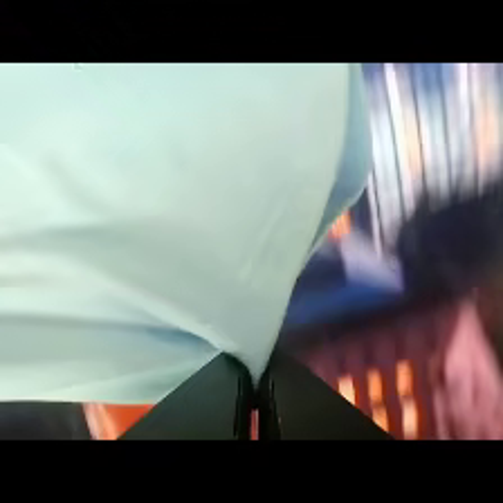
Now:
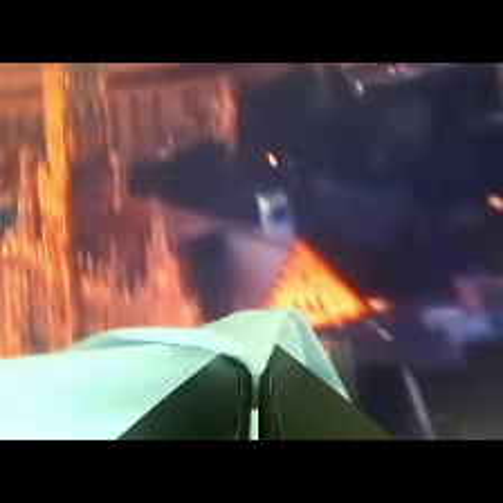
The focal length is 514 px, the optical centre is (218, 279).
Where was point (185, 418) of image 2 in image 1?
on the gripper
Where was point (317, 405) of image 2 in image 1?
on the gripper
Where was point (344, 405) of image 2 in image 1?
on the gripper
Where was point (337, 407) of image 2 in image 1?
on the gripper
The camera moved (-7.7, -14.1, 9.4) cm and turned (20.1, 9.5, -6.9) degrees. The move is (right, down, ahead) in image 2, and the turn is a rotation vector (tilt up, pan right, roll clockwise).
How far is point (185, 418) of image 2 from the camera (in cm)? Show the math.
Match in image 1: it moves with the camera, so can't triangulate
Depth by eye ≈ 10.8 cm
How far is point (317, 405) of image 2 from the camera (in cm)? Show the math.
Match in image 1: it moves with the camera, so can't triangulate
Depth by eye ≈ 11.6 cm
